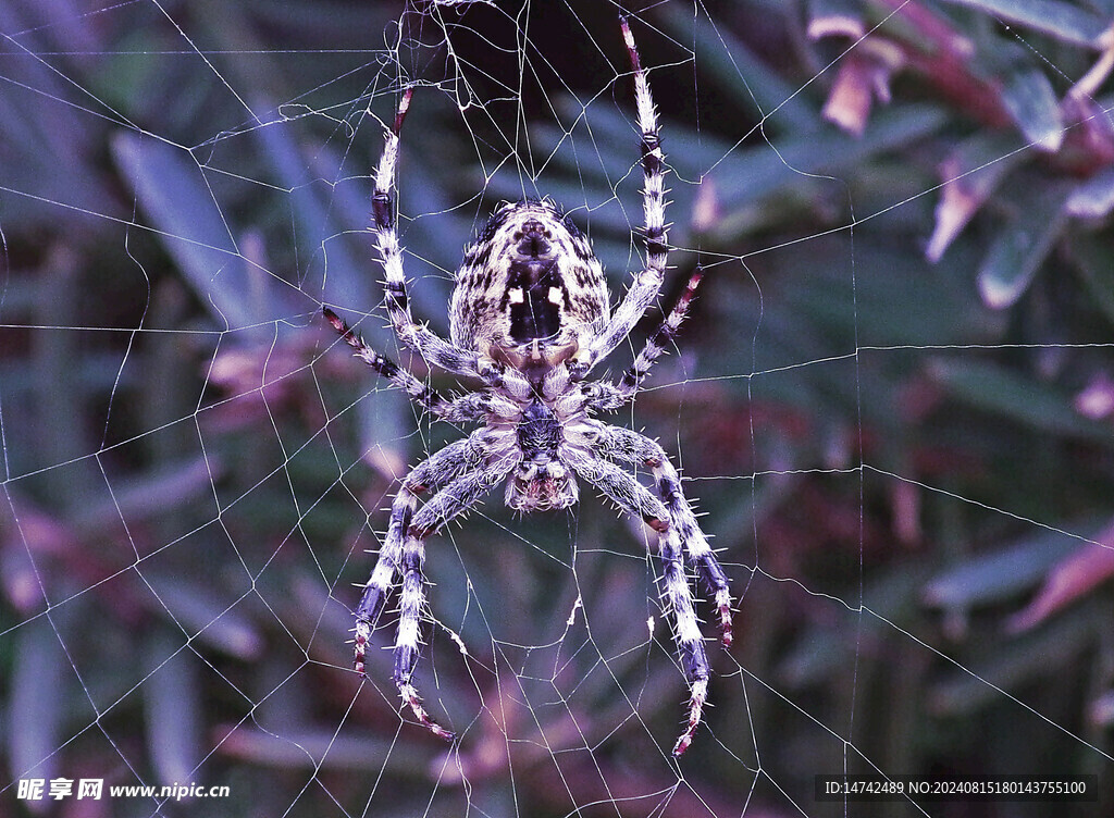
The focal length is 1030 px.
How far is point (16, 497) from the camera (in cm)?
5.1
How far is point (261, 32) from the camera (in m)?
0.060
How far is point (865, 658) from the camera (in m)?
0.054
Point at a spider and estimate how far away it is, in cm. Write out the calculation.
Position in the image: (535, 403)
Endpoints: (452, 736), (623, 24)
Size in the image = sqrt((623 - 452)**2 + (736 - 24)**2) = 732 px
True size ~ 3.9 cm
Depth = focal length * true size / size in the image = 1030 * 3.9 / 732 = 5.5 cm
